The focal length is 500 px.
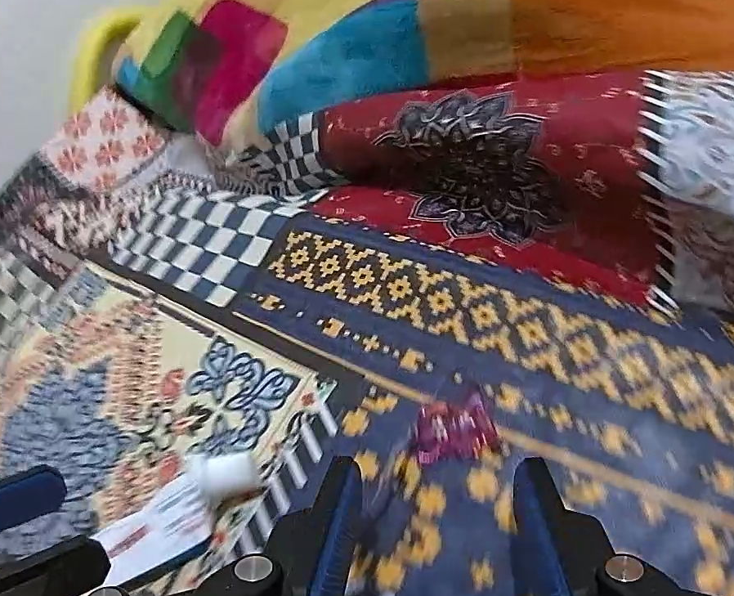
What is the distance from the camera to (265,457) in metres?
0.166

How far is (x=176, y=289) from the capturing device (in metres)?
0.242

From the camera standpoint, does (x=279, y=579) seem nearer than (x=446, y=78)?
Yes

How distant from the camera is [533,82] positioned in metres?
0.229

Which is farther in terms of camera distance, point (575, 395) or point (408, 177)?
point (408, 177)

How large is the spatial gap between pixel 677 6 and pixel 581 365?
7.59 inches

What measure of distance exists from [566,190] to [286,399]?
0.154 meters

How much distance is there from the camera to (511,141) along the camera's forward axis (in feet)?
0.749

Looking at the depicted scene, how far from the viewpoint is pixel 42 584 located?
101 millimetres

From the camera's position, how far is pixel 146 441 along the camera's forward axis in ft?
0.621

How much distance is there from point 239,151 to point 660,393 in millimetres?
367

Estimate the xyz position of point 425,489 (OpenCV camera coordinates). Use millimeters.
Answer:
(17, 57, 142)

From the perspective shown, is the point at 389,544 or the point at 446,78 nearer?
the point at 389,544

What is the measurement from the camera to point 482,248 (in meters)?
0.246

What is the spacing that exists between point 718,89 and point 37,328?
40.6 centimetres

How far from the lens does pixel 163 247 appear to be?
0.273 m

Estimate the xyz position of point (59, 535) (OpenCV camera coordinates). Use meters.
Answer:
(-0.141, 0.099, 0.175)
